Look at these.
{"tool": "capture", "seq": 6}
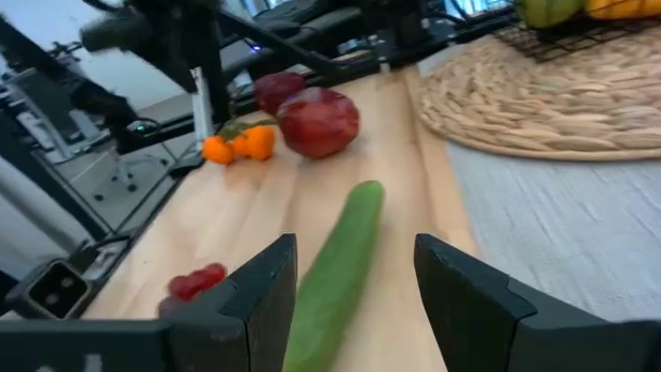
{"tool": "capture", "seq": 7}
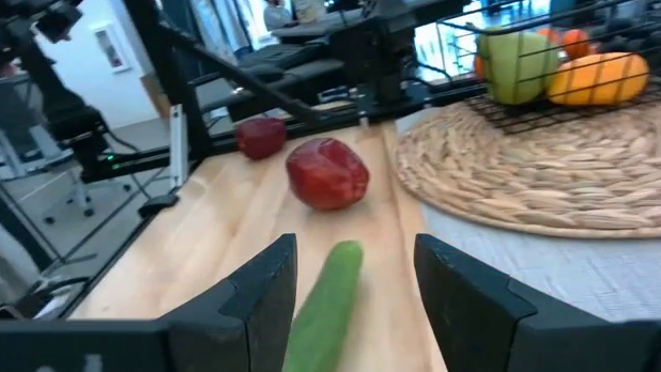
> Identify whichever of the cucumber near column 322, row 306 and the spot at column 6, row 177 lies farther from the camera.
the spot at column 6, row 177
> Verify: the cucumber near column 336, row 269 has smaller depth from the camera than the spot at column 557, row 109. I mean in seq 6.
yes
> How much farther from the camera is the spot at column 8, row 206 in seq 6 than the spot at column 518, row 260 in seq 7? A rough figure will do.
59 inches
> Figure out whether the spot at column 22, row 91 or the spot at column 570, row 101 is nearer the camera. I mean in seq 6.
the spot at column 570, row 101
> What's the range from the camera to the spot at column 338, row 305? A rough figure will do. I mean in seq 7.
about 9 inches
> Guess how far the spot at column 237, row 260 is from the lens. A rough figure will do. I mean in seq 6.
about 12 inches
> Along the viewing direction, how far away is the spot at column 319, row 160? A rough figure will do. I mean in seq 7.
about 14 inches
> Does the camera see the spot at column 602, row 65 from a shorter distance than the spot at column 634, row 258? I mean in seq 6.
no
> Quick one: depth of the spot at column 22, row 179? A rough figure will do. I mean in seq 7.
about 114 inches
